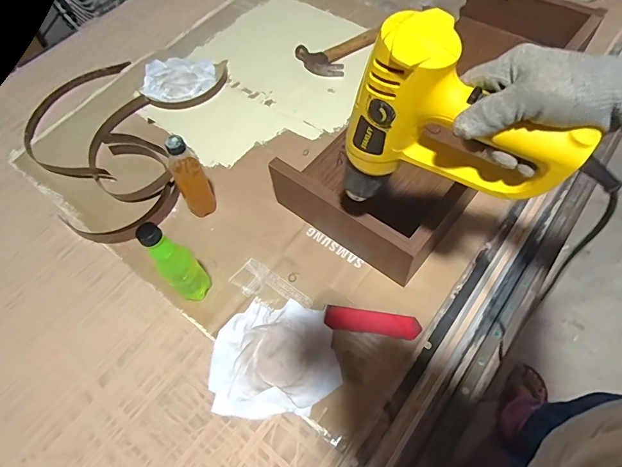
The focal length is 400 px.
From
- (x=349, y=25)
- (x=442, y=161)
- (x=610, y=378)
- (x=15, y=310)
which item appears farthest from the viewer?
(x=610, y=378)

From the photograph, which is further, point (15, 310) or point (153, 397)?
point (15, 310)

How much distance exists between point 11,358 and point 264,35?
0.894 m

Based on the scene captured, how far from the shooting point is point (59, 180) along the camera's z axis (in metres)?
0.835

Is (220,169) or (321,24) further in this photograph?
(321,24)

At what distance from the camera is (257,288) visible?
0.689m

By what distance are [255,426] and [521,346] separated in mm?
1015

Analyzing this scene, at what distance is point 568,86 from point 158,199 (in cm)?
70.4

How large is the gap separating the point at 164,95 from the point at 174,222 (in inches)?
13.71

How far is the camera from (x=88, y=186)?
0.817 m

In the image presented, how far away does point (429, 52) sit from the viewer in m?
0.334

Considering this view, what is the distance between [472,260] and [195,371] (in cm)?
49.7

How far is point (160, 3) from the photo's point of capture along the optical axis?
1.190 meters

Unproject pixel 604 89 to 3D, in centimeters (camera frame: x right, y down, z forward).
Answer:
(21.1, -10.3, 29.0)

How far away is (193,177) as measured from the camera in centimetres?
68.1

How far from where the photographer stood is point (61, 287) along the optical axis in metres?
0.725

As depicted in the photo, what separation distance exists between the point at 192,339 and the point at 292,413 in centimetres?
20.1

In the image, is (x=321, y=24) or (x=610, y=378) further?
(x=610, y=378)

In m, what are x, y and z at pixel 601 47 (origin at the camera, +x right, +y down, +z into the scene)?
(0.715, -0.456, 0.994)

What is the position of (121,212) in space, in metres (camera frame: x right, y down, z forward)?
(-0.366, -0.041, 0.781)

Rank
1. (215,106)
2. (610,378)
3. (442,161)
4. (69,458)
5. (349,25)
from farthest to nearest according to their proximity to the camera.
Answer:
(610,378) > (349,25) > (215,106) > (69,458) > (442,161)

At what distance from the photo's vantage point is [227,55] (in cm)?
102.3

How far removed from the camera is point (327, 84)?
0.936 m
